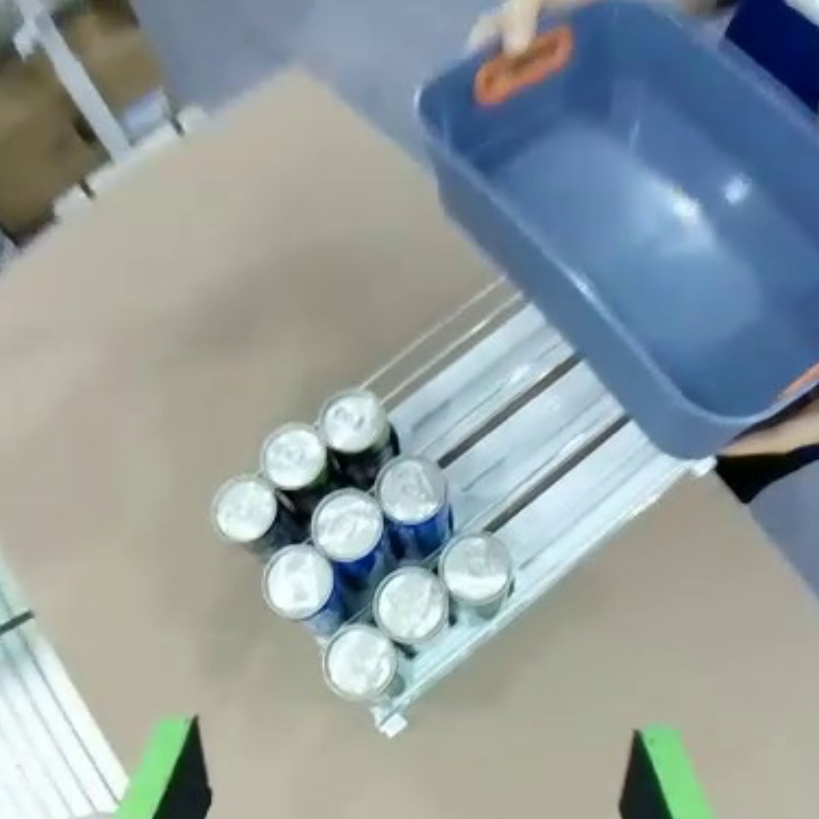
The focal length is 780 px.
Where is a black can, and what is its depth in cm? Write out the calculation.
Location: (356, 428)
Opposite edges: (333, 452), (391, 423)
Apparent span = sqrt((391 - 333)^2 + (452 - 423)^2) = 65 px
Real span: about 5.0 cm
Distance from the camera = focal length * real span / apparent span = 780 * 5.0 / 65 = 60.0 cm
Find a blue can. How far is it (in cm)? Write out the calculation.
Location: (303, 595)
Opposite edges: (283, 615), (330, 567)
Apparent span = sqrt((330 - 283)^2 + (615 - 567)^2) = 67 px
Real span: about 4.8 cm
Distance from the camera = focal length * real span / apparent span = 780 * 4.8 / 67 = 55.9 cm
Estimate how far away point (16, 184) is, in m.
1.761
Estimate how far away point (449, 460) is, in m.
0.713
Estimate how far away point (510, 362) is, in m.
0.726
